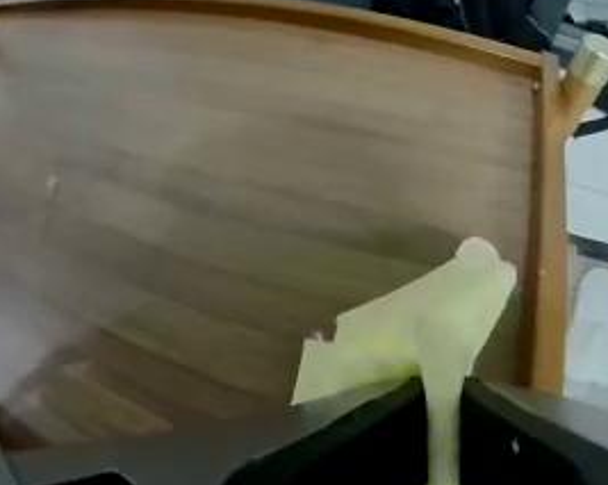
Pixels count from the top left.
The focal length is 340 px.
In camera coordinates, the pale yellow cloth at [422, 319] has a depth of 0.12 m.
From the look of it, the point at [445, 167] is 0.15 m from the camera.
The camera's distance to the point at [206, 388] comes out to 0.13 m.
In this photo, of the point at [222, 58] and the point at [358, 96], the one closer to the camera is the point at [358, 96].
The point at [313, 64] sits 0.20 m from the camera.
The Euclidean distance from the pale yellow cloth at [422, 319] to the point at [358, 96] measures 0.13 m.
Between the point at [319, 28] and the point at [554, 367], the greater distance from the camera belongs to the point at [319, 28].
